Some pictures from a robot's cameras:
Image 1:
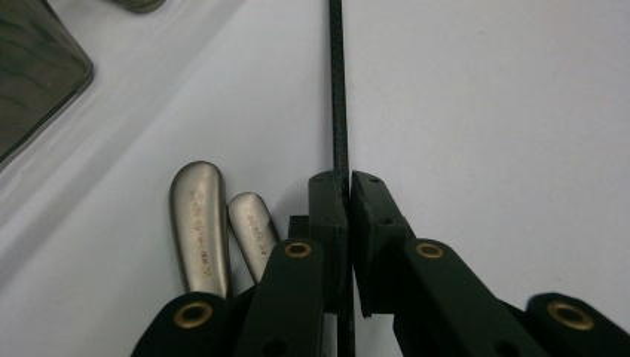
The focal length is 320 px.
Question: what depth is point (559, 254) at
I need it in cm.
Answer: 11.5

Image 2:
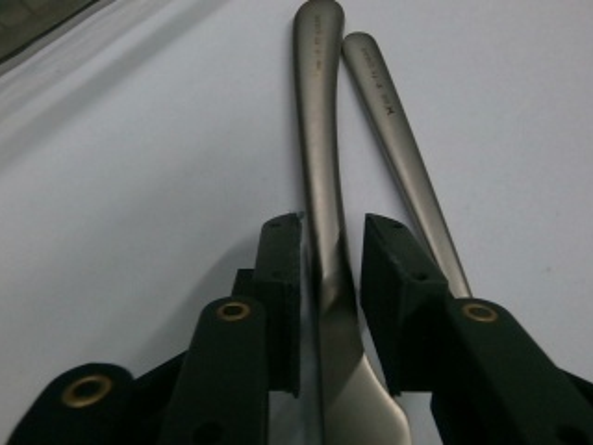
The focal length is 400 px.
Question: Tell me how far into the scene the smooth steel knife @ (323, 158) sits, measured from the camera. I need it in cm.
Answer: 12.5

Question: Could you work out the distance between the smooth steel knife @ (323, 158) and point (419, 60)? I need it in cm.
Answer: 5.9

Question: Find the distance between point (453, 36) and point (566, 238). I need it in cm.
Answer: 8.5

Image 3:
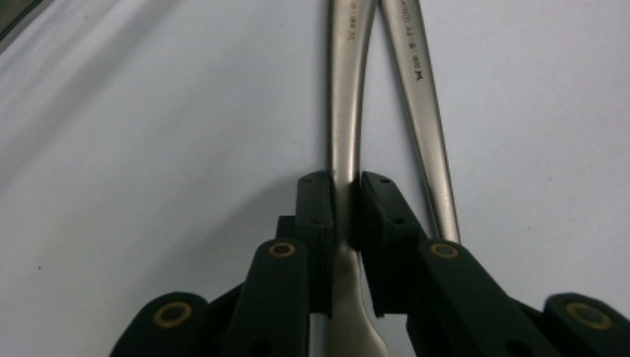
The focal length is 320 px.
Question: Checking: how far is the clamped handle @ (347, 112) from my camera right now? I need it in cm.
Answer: 10.8

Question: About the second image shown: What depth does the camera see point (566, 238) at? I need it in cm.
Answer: 12.4

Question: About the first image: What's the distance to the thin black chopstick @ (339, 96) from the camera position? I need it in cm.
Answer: 13.1

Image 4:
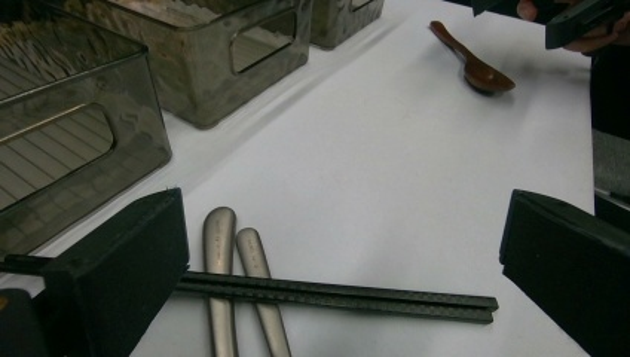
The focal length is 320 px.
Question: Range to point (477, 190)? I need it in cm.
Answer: 23.0

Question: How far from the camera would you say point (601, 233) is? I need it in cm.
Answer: 6.3

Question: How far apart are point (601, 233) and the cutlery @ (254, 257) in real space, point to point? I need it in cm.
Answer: 14.7

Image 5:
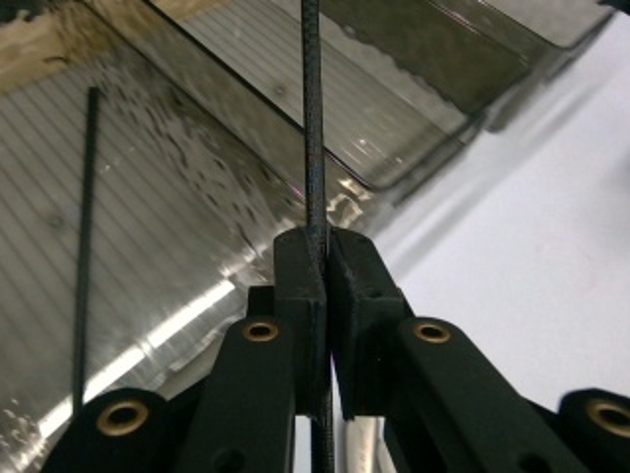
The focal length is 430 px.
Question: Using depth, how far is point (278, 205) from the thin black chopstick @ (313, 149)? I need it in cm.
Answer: 9.5

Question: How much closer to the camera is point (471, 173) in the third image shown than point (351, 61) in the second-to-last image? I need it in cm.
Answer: 23.5

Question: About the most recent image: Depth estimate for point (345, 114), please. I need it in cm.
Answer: 32.2

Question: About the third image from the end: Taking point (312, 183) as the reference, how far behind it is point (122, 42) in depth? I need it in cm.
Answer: 2.1

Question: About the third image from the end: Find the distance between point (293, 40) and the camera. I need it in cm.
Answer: 11.4

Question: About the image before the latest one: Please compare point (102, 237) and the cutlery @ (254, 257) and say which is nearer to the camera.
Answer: point (102, 237)

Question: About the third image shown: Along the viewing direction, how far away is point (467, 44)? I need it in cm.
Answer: 11.6

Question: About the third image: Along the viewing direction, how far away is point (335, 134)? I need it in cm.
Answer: 10.3

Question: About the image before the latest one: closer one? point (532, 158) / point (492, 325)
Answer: point (492, 325)

